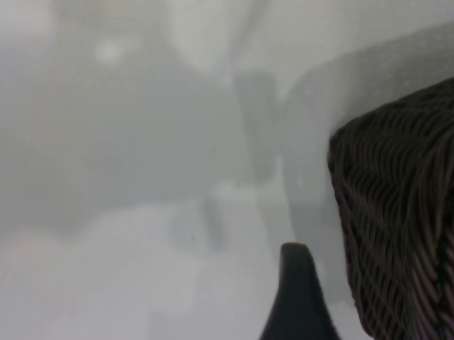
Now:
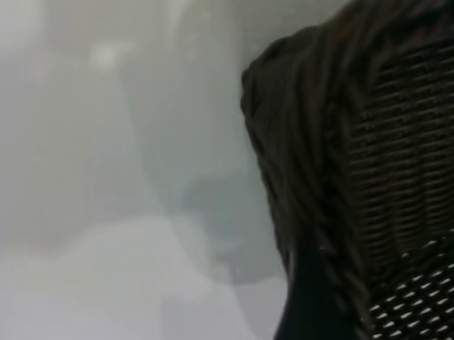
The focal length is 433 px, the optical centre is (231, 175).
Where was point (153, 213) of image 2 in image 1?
[286, 223]
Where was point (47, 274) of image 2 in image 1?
[200, 263]
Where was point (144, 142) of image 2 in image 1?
[290, 164]
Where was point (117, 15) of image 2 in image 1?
[292, 63]
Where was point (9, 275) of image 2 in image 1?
[174, 260]
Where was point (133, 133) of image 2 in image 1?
[284, 156]
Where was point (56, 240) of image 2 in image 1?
[213, 236]
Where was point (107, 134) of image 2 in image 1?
[266, 155]
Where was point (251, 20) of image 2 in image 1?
[387, 75]
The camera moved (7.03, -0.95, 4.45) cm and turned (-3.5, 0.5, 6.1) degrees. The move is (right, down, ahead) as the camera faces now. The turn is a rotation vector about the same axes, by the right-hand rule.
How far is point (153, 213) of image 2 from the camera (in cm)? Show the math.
Match in image 1: (286, 223)
Lens distortion: small
With the camera's turn undone = (286, 223) rotated by (3.5, -0.5, -6.1) degrees = (285, 191)
Parallax in x = 285 - 153 = 132 px
Pixels from centre = 285 - 231 = 54 px
Depth = (focal length × move right - pixels from centre × move ahead) / parallax = (433 × 7.03 - 54 × 4.45) / 132 = (3043.99 - 240.3) / 132 = 2803.69 / 132 = 21.2 cm
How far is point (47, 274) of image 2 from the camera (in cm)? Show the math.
Match in image 1: (200, 263)
Lens distortion: small
With the camera's turn undone = (200, 263) rotated by (3.5, -0.5, -6.1) degrees = (205, 239)
Parallax in x = 205 - 47 = 158 px
Pixels from centre = 205 - 231 = -26 px
Depth = (focal length × move right - pixels from centre × move ahead) / parallax = (433 × 7.03 - (-26) × 4.45) / 158 = (3043.99 - (-115.7)) / 158 = 3159.69 / 158 = 20.0 cm
